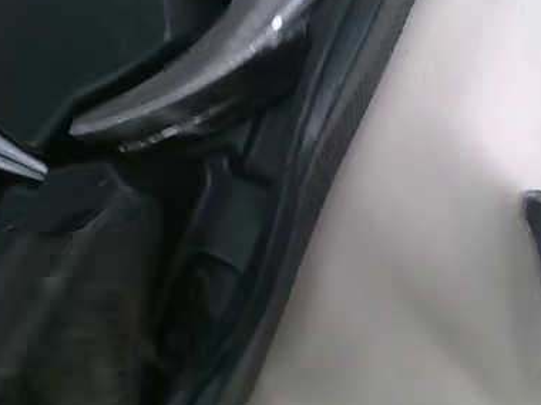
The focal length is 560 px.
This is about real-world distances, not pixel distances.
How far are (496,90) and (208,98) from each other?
0.06m

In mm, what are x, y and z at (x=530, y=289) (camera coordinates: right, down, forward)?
(47, 16, 99)

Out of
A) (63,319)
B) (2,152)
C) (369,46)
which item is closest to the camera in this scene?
(63,319)

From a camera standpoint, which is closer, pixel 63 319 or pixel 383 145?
pixel 63 319

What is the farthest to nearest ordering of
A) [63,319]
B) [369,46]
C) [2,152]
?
[2,152]
[369,46]
[63,319]

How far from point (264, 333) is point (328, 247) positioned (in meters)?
0.02

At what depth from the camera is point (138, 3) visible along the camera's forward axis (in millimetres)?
115

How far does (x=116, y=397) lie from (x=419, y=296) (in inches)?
2.28

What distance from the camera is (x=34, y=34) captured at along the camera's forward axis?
12.4 cm

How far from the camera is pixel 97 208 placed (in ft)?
0.28

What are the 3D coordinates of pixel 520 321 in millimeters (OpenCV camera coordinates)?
(45, 22, 99)

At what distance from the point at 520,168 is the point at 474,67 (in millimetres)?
22

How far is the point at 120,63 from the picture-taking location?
0.11 metres

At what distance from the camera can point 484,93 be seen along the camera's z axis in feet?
0.35

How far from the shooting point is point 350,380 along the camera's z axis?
0.11 meters

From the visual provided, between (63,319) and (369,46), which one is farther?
(369,46)

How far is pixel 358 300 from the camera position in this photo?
0.363ft

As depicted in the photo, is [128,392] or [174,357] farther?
[174,357]

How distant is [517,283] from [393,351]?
1.04 inches

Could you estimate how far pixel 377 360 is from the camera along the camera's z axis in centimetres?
10.8

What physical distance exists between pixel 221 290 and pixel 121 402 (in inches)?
1.21

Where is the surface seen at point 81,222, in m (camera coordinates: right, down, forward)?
(-0.026, 0.003, 0.078)

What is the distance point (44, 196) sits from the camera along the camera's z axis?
0.12m
